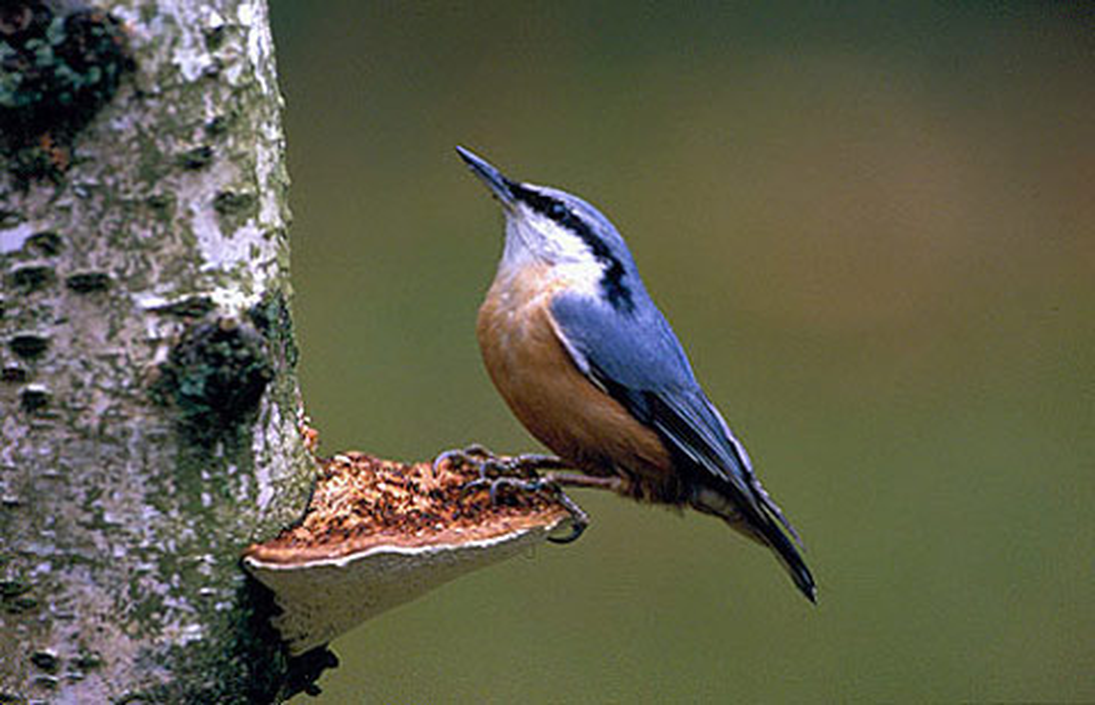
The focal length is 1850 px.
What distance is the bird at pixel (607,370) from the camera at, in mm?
462 mm
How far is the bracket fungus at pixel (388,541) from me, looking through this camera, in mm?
365 mm
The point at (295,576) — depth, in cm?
36.4 cm
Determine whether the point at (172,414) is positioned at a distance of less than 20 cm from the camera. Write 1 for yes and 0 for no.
0
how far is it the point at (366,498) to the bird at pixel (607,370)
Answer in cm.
9.0 cm
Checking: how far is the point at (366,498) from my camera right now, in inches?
15.6 in
